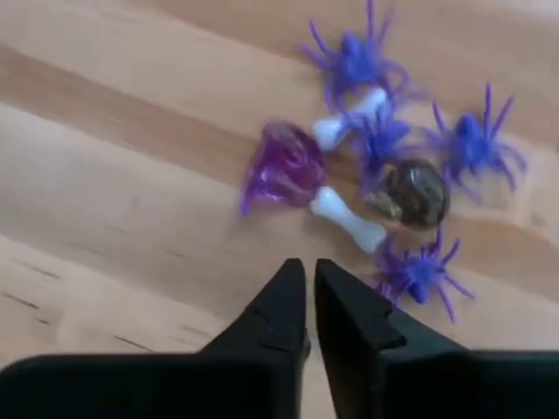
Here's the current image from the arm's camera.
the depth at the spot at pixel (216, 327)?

0.131 m.

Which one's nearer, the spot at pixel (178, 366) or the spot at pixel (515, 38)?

The spot at pixel (178, 366).

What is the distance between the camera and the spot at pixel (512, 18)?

0.114 m.

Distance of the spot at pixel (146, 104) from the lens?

0.124 m.

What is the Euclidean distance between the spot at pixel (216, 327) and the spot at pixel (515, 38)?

0.133 m.

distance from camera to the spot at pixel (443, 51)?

0.117 m.

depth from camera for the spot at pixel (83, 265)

0.131 m.

